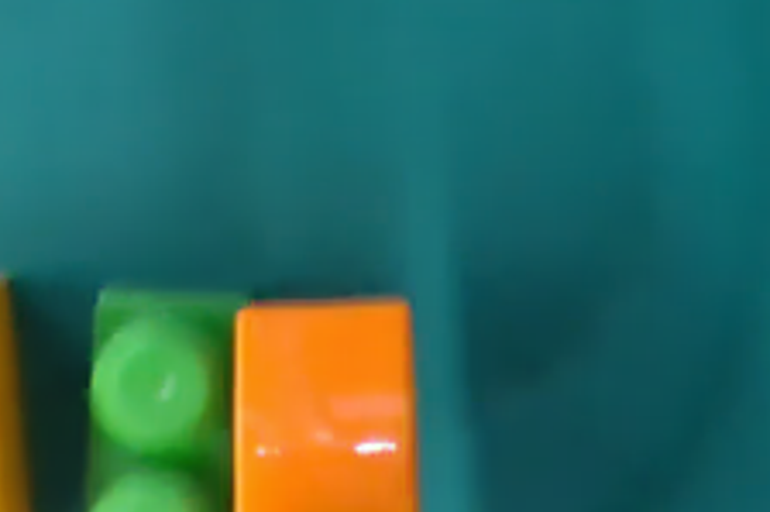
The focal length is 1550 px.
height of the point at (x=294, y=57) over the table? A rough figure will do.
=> 0 inches.
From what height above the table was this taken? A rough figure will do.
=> 13 inches.
